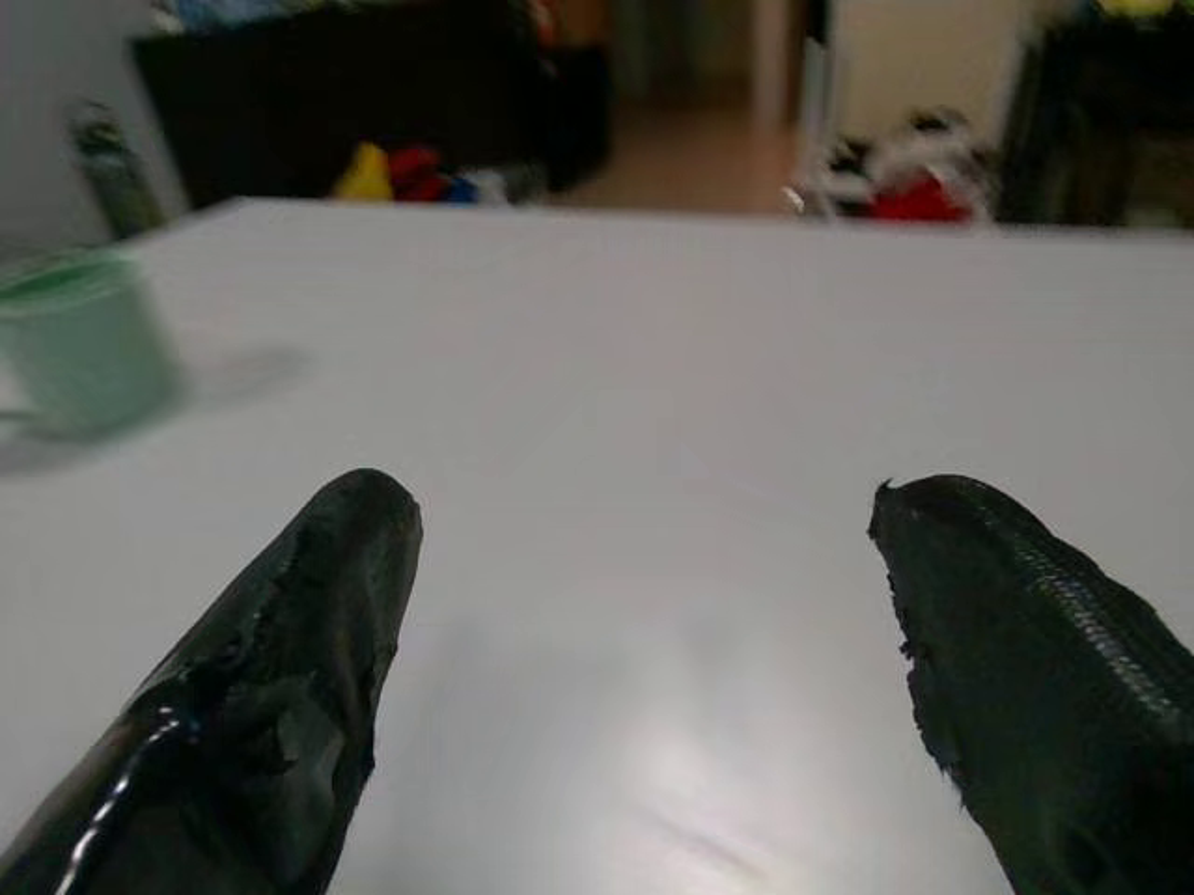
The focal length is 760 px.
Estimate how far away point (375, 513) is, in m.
0.092
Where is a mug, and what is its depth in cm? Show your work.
Location: (75, 345)
Endpoints: (46, 259), (116, 427)
Span in the image = √((116 − 46)² + (427 − 259)²) = 182 px
Actual span ≈ 10.1 cm
Depth = focal length × actual span / span in the image = 760 × 10.1 / 182 = 42.2 cm
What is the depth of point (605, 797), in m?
0.206
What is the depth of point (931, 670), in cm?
8.9
